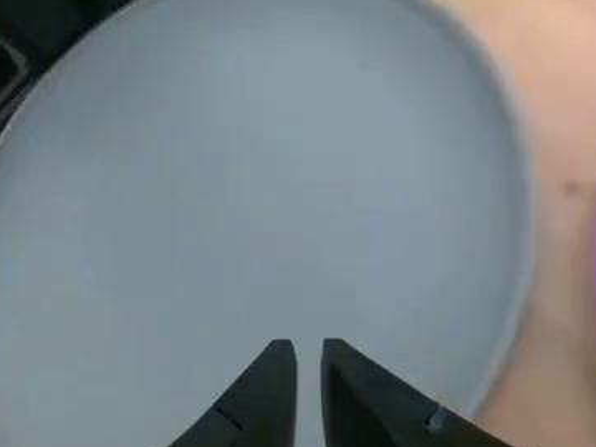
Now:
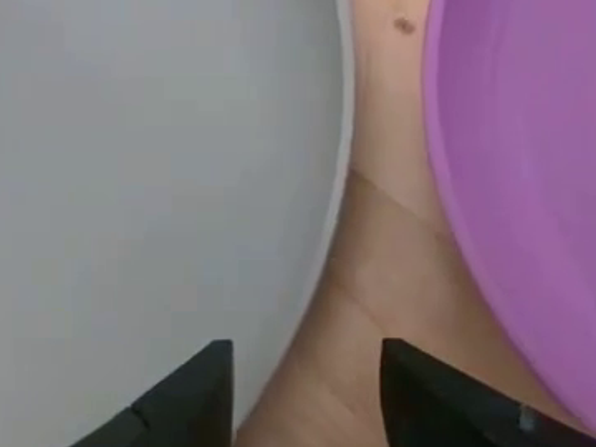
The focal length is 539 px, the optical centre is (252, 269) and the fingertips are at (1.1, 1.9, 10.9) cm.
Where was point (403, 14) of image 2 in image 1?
[574, 176]
